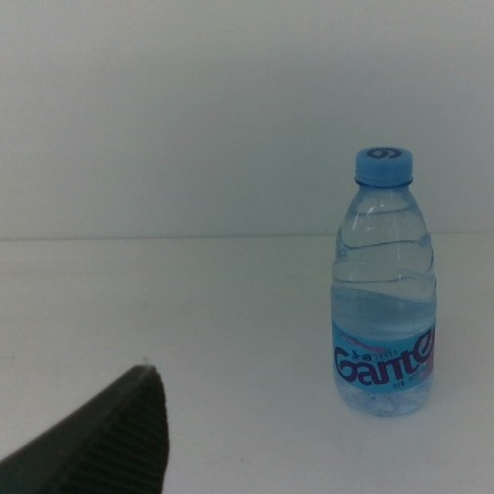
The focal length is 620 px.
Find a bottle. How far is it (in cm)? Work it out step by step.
Position in the image: (382, 268)
Edge pixels: (383, 148), (383, 415)
Size in the image = 415 - 148 = 267 px
Actual size: about 16.3 cm
Distance = focal length * actual size / size in the image = 620 * 16.3 / 267 = 37.9 cm
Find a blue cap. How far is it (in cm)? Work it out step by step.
Position in the image: (384, 163)
Edge pixels: (356, 167), (412, 167)
Size in the image = 412 - 356 = 56 px
Actual size: about 3.1 cm
Distance = focal length * actual size / size in the image = 620 * 3.1 / 56 = 34.3 cm
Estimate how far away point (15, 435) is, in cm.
38.3
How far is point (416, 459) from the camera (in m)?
0.358
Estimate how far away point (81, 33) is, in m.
0.576
